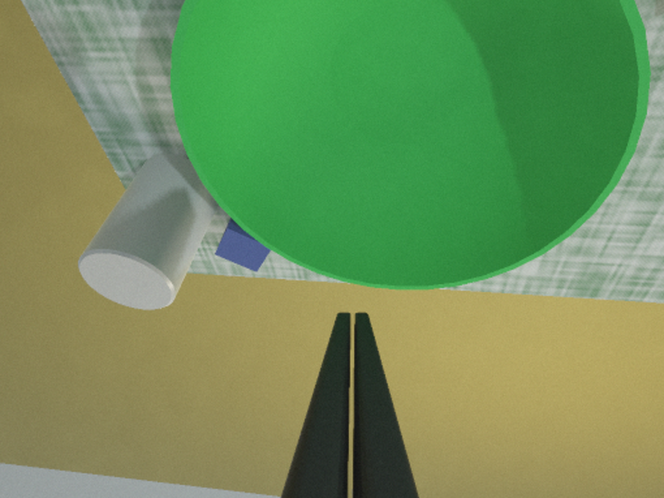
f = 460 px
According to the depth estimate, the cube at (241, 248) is 266 millimeters from the camera.
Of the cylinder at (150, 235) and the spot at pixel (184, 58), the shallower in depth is the spot at pixel (184, 58).
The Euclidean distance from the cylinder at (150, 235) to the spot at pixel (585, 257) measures 237 millimeters.
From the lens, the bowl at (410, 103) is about 208 millimeters away.
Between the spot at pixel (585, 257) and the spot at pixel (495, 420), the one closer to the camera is the spot at pixel (585, 257).
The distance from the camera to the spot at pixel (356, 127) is 221 millimeters.
